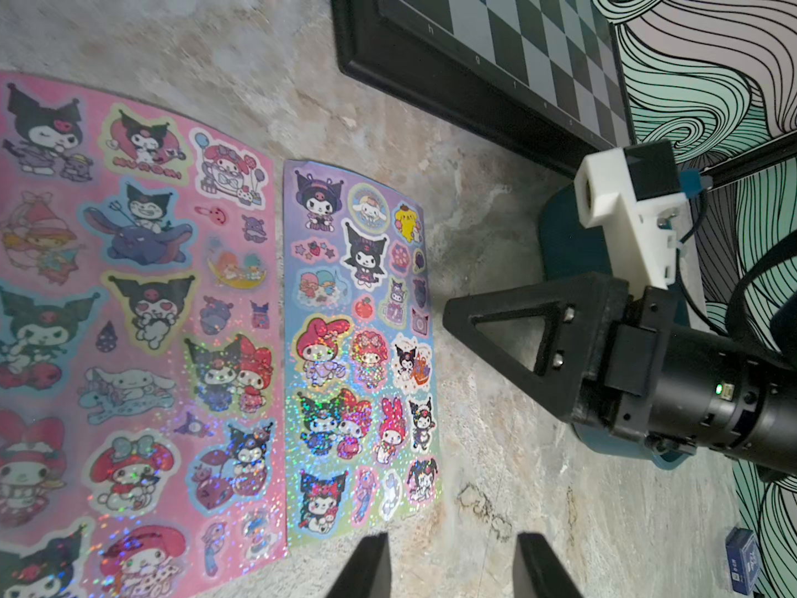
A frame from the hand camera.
1. From fingertips to the chessboard at <509, 67>, what's the distance?
291 mm
